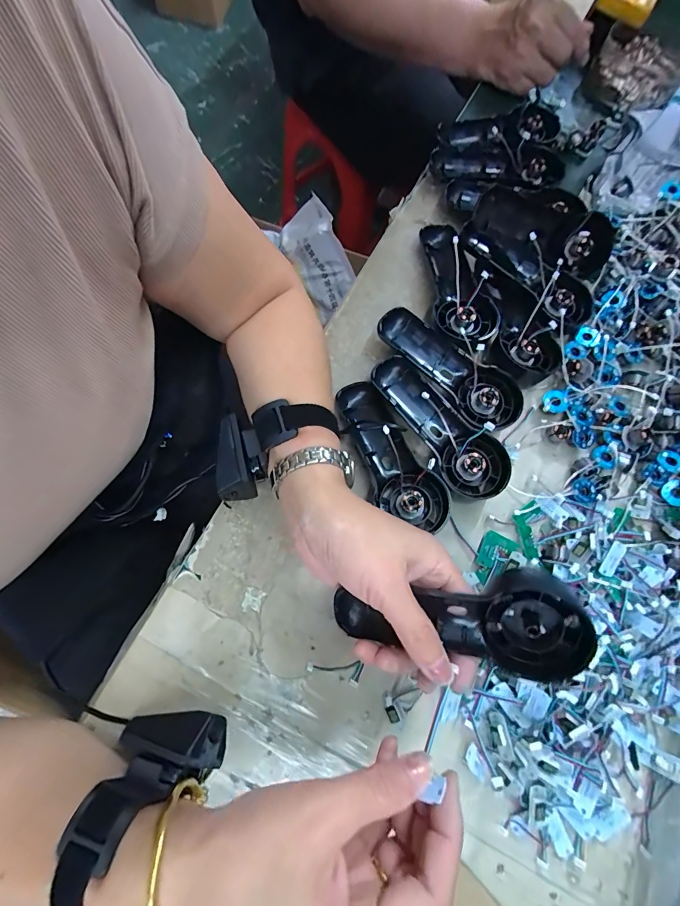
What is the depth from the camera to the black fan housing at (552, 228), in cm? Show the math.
Edge pixels: (475, 206), (610, 256)
True span across the line of sight ≈ 14.3 cm
Span in pixels = sqrt((610 - 475)^2 + (256 - 206)^2) = 144 px
Focal length ≈ 380 px
Distance = focal length * true span / span in pixels = 380 * 14.3 / 144 = 37.7 cm
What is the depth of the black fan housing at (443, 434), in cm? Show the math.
Edge pixels: (393, 356), (495, 496)
True span across the line of sight ≈ 15.7 cm
Span in pixels = sqrt((495 - 393)^2 + (496 - 356)^2) = 173 px
Distance = focal length * true span / span in pixels = 380 * 15.7 / 173 = 34.5 cm
